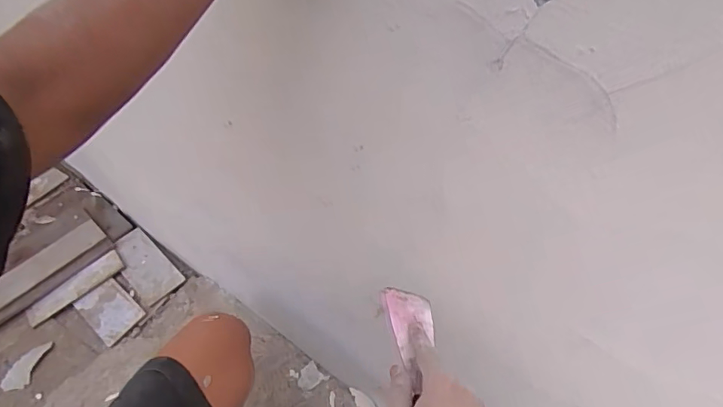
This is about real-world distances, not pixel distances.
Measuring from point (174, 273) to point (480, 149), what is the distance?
0.819 m

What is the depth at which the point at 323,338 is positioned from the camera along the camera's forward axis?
80.4 centimetres

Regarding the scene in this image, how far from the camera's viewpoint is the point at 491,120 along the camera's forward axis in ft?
1.123

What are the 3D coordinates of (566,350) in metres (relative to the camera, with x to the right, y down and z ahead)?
(0.183, 0.131, 0.427)

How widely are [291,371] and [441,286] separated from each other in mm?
498

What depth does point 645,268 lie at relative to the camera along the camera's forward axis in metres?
0.344

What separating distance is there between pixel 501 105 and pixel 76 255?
99.6 cm

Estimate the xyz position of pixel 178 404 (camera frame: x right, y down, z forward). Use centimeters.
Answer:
(-21.8, 24.0, 57.1)

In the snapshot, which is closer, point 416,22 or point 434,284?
point 416,22

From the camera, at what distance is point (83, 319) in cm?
95.5

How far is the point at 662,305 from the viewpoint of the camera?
353 mm

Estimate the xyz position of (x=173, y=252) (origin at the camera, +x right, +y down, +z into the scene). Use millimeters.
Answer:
(-402, 105, 1019)

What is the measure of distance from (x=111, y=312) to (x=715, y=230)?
0.994 metres

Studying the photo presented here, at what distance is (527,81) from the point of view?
0.309 m

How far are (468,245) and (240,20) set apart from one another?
28.6 centimetres

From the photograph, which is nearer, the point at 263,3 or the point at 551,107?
the point at 551,107

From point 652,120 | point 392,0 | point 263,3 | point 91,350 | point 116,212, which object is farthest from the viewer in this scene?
point 116,212

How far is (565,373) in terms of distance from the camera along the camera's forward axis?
1.459 feet

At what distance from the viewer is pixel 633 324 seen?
374 mm

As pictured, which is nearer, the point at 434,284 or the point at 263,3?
the point at 263,3

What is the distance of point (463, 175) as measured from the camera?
39.3 centimetres

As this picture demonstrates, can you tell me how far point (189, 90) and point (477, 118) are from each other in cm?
38.3

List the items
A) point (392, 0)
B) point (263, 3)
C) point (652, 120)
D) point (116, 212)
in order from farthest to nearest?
point (116, 212) → point (263, 3) → point (392, 0) → point (652, 120)
